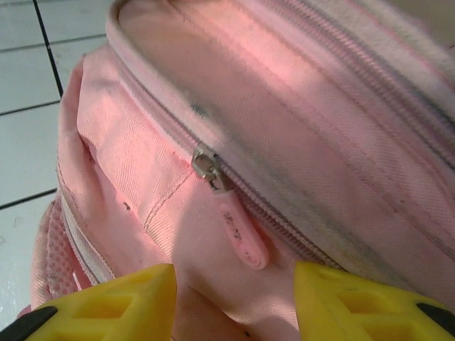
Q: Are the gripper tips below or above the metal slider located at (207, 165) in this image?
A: below
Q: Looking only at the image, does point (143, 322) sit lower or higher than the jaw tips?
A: lower
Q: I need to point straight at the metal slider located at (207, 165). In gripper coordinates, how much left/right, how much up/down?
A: left 0.009 metres, up 0.034 metres
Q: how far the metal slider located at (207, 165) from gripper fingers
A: 0.038 metres
